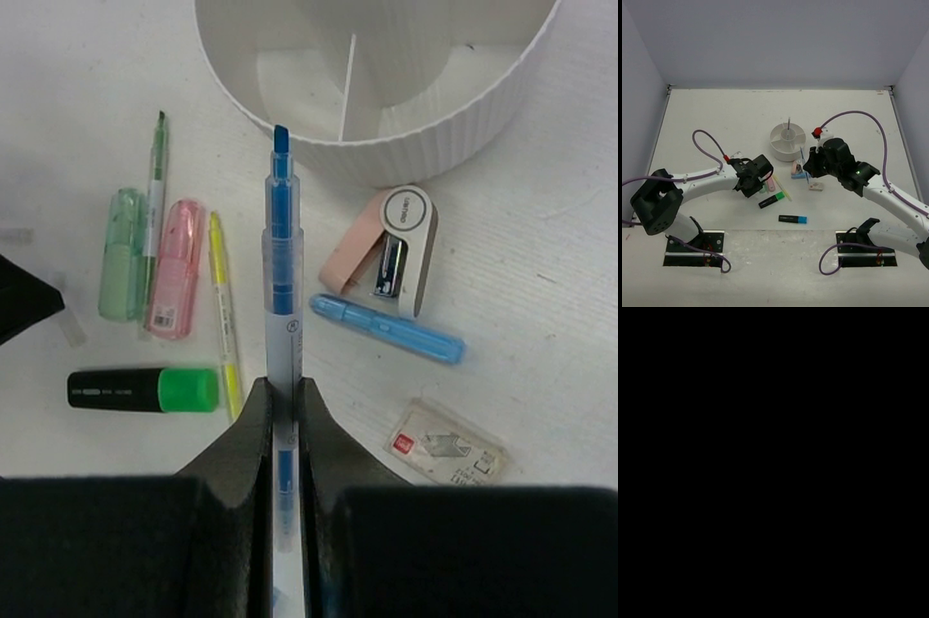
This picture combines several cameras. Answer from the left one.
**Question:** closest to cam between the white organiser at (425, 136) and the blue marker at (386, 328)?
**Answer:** The white organiser.

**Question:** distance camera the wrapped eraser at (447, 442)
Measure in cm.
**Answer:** About 25.4 cm.

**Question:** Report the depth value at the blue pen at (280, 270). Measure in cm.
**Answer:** About 12.4 cm.

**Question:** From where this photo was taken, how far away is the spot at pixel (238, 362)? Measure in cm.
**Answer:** About 30.3 cm.

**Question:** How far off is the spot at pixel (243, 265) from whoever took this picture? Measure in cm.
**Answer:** About 30.4 cm.

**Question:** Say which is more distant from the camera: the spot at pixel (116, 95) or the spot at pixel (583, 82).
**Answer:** The spot at pixel (116, 95).

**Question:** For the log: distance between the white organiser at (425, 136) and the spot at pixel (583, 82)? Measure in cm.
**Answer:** About 12.6 cm.

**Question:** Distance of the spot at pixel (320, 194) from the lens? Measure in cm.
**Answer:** About 29.3 cm.

